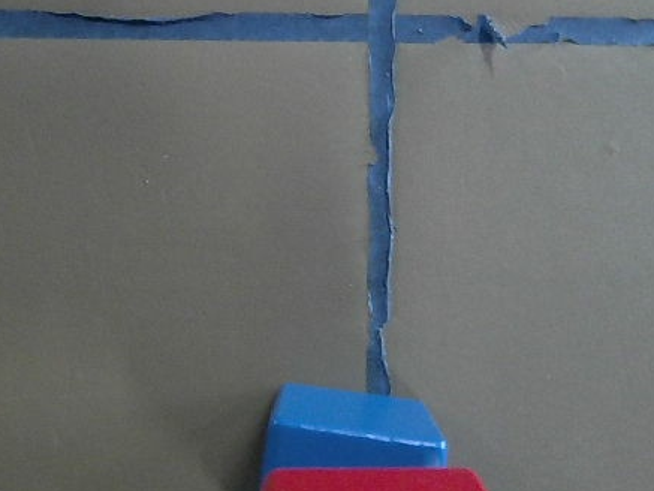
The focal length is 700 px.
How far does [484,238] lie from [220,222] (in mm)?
92

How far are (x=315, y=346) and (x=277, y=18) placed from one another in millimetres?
115

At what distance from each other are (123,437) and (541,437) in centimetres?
14.4

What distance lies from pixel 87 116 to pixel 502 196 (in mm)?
147

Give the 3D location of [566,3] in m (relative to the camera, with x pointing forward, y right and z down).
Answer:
(0.241, 0.084, -0.085)

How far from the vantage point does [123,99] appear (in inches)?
9.43

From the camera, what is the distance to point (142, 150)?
240 mm

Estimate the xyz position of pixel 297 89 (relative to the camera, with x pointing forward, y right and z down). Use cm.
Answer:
(24.0, -1.0, -5.4)

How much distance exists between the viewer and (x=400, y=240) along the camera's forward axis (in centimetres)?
24.2

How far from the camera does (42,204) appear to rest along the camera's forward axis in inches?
9.44

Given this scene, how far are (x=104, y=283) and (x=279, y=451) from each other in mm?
91

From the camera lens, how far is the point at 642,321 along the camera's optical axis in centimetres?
24.4

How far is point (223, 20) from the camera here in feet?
0.786

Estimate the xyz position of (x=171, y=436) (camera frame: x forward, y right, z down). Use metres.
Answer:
(0.242, -0.053, 0.065)

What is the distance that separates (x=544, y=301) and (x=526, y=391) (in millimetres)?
32

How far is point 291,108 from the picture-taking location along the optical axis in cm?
24.0

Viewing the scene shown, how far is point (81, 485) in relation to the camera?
0.241m

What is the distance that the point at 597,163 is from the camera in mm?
243
